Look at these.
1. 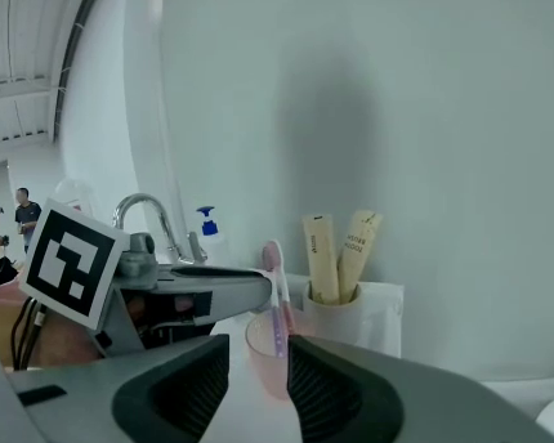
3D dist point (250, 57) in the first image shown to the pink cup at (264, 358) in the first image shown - 65 cm.
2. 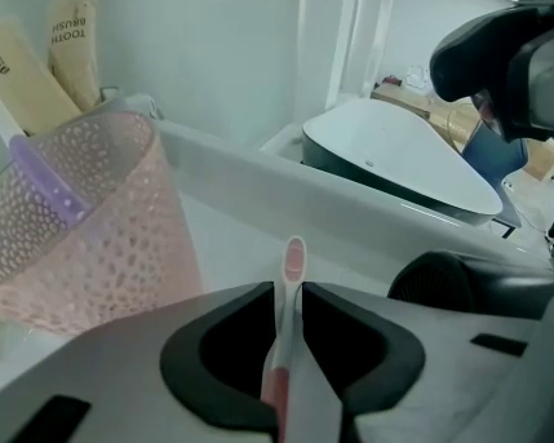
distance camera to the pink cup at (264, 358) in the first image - 16 cm.
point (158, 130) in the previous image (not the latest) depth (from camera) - 66 cm.
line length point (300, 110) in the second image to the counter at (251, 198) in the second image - 90 cm.
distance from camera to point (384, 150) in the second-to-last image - 37 cm.
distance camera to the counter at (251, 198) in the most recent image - 17 cm.
